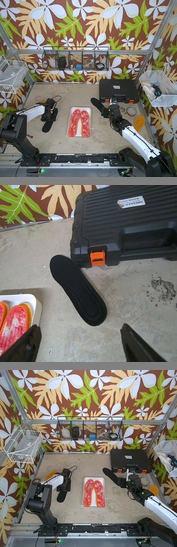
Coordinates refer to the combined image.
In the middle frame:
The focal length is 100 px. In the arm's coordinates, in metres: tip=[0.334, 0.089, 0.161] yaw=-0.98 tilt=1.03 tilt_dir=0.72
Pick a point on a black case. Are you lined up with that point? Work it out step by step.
Black case: pixel (145, 223)
Going straight down, the gripper lands at: (92, 335)
Offset right in the image ≈ 0.142 m
Offset up in the image ≈ 0.210 m
Image right, in the arm's axes = (cos(yaw), sin(yaw)) = (cos(-0.98), sin(-0.98)) = (0.557, -0.830)
Image up, in the arm's axes = (-sin(yaw), cos(yaw)) = (0.830, 0.557)
Move = offset right × image right + offset up × image up = 0.142 × (0.557, -0.830) + 0.210 × (0.830, 0.557) = (0.253, -0.001) m
New position = tip + move = (0.334, 0.089) + (0.253, -0.001) = (0.587, 0.088) m
Length of the move = √(0.253² + (-0.001)²) = 0.253 m
Lined up (within 0.02 m)? 0.253 ≥ 0.02, so no
